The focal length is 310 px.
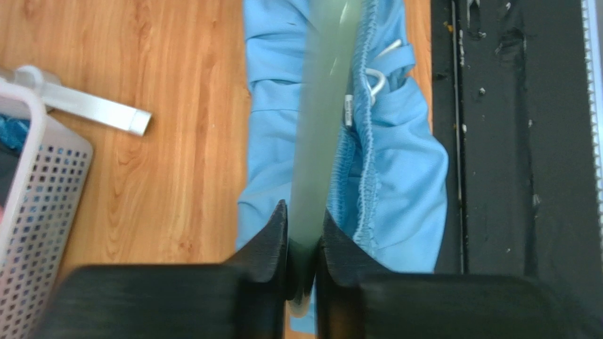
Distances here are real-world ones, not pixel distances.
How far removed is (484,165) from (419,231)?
3.83 inches

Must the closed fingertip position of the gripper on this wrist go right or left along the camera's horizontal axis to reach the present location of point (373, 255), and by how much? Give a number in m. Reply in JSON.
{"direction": "right", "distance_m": 0.063}

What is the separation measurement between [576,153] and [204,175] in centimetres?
39.1

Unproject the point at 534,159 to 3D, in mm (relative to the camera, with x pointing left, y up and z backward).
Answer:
(-228, 13, -301)

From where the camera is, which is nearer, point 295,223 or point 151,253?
point 295,223

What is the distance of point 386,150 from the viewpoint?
313mm

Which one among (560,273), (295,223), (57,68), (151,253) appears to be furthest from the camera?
(57,68)

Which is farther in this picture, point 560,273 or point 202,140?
point 202,140

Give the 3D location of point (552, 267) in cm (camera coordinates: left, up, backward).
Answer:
(-23.5, -9.1, -28.7)

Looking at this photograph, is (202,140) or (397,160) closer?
(397,160)

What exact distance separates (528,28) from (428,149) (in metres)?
0.172

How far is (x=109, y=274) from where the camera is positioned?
0.111 feet

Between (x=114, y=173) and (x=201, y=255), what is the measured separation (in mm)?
158

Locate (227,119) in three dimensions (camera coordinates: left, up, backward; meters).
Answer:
(0.094, 0.064, -0.367)

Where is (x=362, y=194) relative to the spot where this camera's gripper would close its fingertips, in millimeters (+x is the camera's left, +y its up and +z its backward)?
(-48, 0, -106)

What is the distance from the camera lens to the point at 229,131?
14.37 inches

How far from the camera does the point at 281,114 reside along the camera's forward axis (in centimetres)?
31.8

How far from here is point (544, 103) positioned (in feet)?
1.002

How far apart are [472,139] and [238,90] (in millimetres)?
269

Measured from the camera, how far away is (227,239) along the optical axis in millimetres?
349

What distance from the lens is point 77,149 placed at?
0.353 meters

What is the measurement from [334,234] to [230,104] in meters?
0.302

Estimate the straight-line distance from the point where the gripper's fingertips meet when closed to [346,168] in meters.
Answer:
0.160

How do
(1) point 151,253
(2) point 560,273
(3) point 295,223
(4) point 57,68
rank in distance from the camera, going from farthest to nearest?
(4) point 57,68 → (1) point 151,253 → (2) point 560,273 → (3) point 295,223

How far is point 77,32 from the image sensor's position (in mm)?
421

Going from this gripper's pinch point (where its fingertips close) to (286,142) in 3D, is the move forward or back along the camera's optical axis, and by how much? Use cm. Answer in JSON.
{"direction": "forward", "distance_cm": 18.0}

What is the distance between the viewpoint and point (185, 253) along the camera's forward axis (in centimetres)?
35.6
